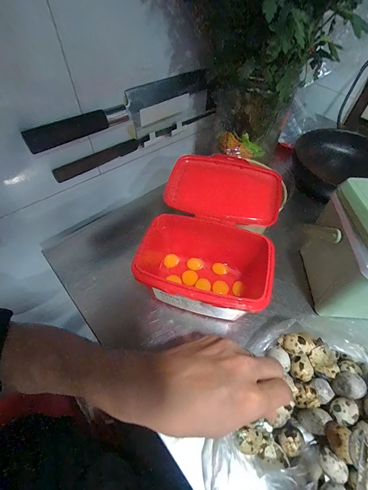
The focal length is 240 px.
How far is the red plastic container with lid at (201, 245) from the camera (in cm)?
35.3
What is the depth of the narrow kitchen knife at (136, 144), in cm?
41.7
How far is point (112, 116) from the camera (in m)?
0.367
